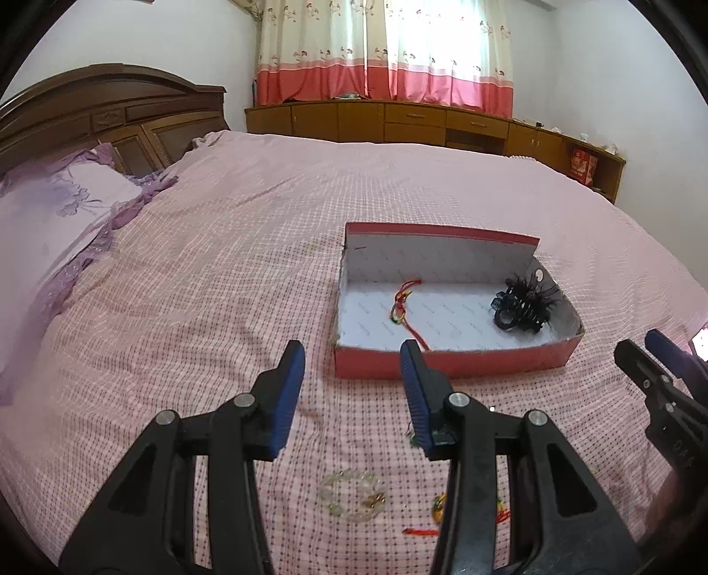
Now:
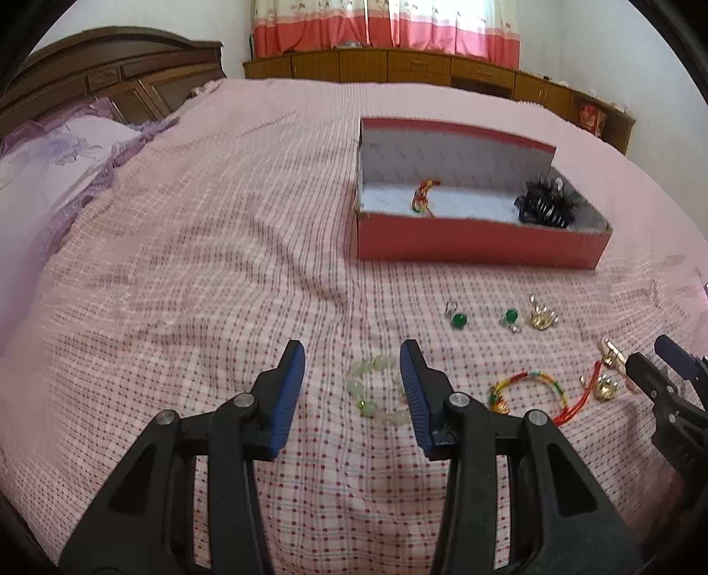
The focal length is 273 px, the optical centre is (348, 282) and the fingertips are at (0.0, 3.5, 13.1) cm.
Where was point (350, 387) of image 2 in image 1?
[322, 494]
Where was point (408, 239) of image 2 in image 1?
[379, 365]
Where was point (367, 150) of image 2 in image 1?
[352, 254]
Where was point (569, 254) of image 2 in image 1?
[535, 363]
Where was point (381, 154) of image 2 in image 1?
[365, 257]
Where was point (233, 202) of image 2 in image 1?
[225, 304]
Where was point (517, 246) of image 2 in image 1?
[483, 365]
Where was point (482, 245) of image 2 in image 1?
[448, 367]
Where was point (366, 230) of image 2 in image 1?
[342, 358]
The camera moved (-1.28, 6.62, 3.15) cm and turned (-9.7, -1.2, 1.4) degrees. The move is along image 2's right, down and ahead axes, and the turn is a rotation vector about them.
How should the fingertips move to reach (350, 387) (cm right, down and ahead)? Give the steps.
Same point in image 1: (322, 494)
Lens distortion: too large to triangulate
Estimated depth ≈ 14.5 cm
Right of the camera ≈ 0.1 cm
Down from the camera ≈ 5.9 cm
Offset = (right, down, depth) − fingertips = (0.1, 5.9, 14.5) − (0.0, 3.5, 13.1) = (0.1, 2.4, 1.4) cm
Between the fingers? no
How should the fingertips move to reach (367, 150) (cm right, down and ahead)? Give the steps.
Same point in image 1: (352, 254)
Lens distortion: too large to triangulate
Estimated depth ≈ 30.7 cm
Right of the camera ≈ 2.3 cm
Down from the camera ≈ -16.3 cm
Offset = (right, down, depth) − fingertips = (2.3, -16.3, 30.7) − (0.0, 3.5, 13.1) = (2.3, -19.8, 17.6) cm
Between the fingers? no
